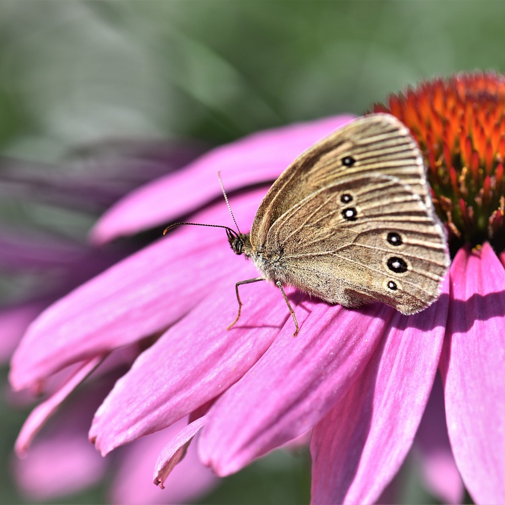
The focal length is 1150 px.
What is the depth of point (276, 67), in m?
0.22
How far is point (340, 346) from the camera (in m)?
0.12
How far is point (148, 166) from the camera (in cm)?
17.9
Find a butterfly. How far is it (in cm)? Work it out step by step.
Pixel: (352, 223)
Edge pixels: (236, 284), (430, 191)
Size in pixels = sqrt((430 - 236)**2 + (284 - 191)**2) = 215 px
Physical size ~ 2.3 cm
Distance = focal length * physical size / size in pixels = 1150 * 2.3 / 215 = 12.3 cm
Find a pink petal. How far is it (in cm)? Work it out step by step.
Pixel: (204, 180)
Edge pixels: (90, 235), (352, 116)
Size in pixels = sqrt((352 - 90)**2 + (235 - 116)**2) = 288 px
Physical size ~ 3.9 cm
Distance = focal length * physical size / size in pixels = 1150 * 3.9 / 288 = 15.6 cm
